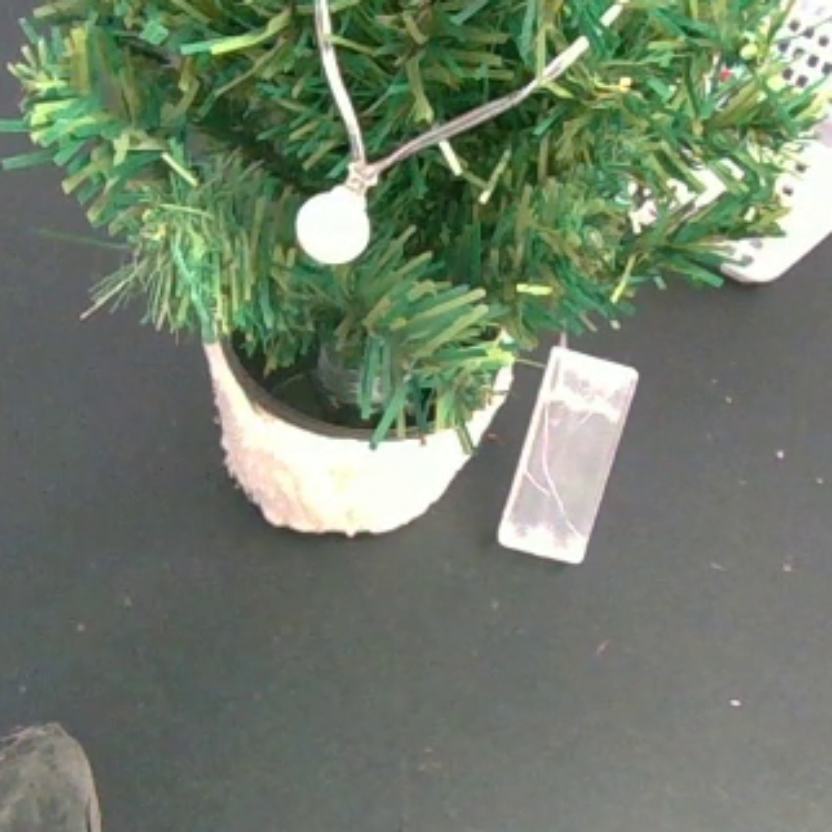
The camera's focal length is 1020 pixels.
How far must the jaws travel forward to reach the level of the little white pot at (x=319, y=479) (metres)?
~0.221 metres
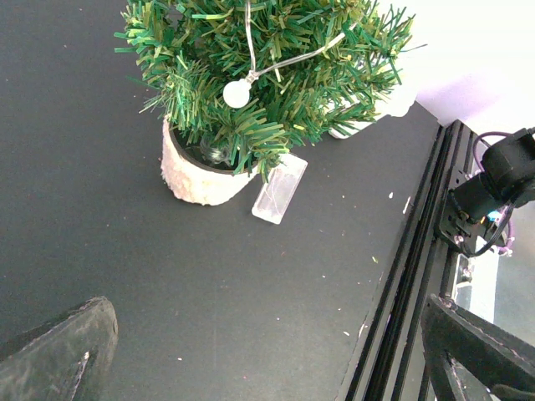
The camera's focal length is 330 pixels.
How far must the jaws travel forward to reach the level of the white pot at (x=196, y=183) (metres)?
~0.209 metres
